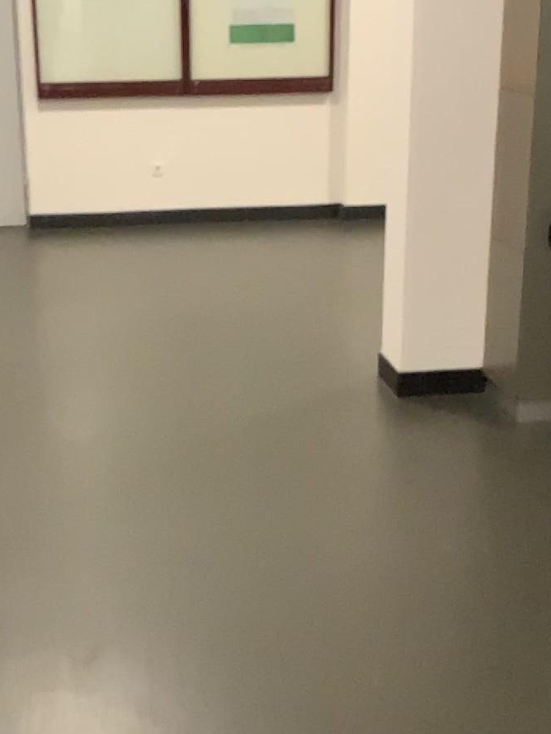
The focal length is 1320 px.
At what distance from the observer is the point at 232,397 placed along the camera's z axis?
15.6 feet

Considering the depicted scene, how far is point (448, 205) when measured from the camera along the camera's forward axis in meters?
4.59

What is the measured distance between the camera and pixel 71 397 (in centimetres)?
477

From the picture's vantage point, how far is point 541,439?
433 centimetres

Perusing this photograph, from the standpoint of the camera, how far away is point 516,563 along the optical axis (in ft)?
11.3

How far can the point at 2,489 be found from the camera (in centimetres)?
391

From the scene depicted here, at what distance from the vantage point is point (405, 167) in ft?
15.2

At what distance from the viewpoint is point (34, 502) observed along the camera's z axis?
3.83 m

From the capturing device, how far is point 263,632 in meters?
3.07
